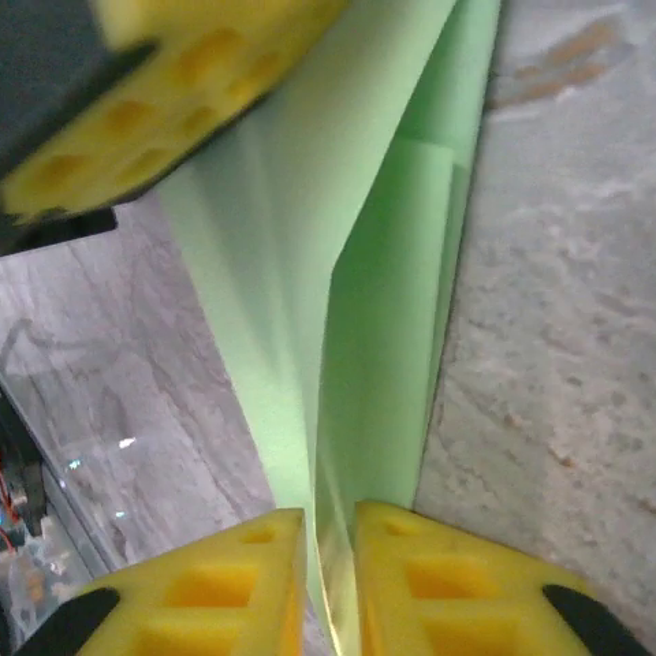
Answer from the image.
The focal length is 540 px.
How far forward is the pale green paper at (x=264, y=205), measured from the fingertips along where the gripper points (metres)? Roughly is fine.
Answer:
0.03 m from the fingertips.
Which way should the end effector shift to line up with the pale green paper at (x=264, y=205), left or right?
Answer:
Pretty sure it's left.
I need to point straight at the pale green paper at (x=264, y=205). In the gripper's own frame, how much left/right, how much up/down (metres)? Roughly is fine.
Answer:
Move the gripper 0.01 m left and 0.05 m up.
